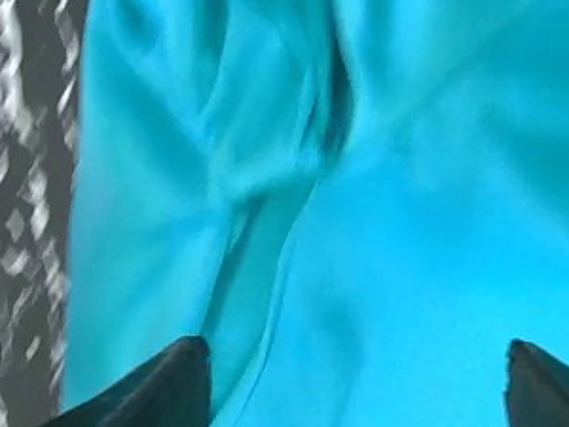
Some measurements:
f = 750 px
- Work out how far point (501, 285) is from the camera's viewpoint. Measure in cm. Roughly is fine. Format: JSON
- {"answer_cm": 24}
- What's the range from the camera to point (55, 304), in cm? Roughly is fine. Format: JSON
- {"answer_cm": 38}
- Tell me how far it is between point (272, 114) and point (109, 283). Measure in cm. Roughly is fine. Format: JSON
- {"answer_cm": 12}
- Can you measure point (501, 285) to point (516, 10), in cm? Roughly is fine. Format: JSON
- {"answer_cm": 9}
